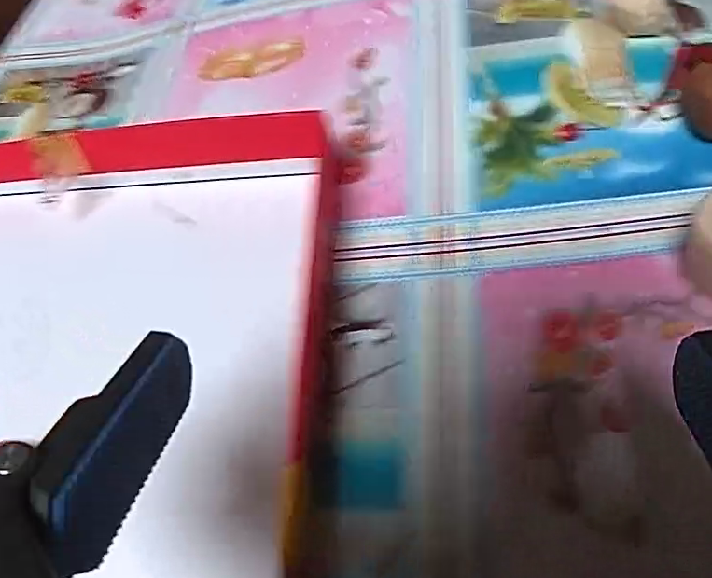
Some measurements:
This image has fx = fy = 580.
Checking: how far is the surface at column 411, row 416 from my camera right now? Around 6.1 inches.
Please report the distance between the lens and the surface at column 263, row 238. It's about 7.5 inches away.
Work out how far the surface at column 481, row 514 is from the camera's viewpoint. About 5.4 inches from the camera.
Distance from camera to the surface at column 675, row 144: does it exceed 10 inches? no
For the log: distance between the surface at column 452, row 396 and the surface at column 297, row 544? Roughly 2.3 inches in a straight line.
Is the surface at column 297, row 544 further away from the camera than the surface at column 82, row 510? yes
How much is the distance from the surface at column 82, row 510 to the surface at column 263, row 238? roughly 5.0 inches
